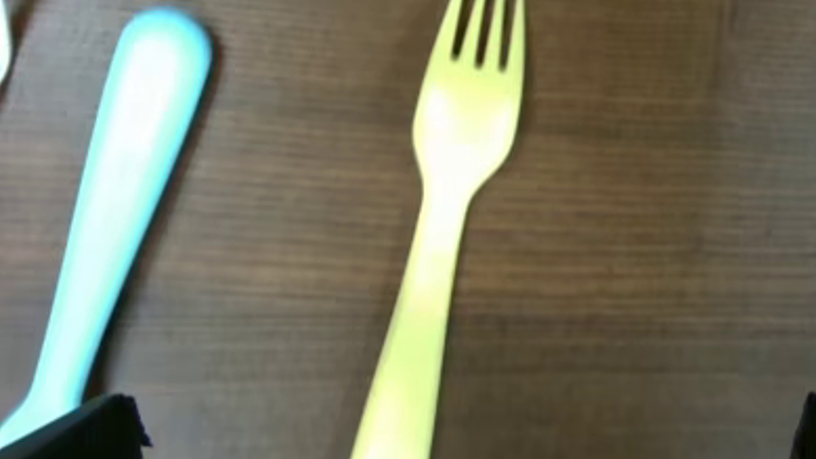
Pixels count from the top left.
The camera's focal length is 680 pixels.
I need to line up with the light blue utensil handle. How far sideways? A rough figure will do. Answer: 8 cm left
Give me the fingertip distance to the yellow fork. A rough figure will do. Answer: 10 cm
What advance is still needed to bring the fingertips level with the light blue utensil handle? A rough figure will do. Answer: 10 cm
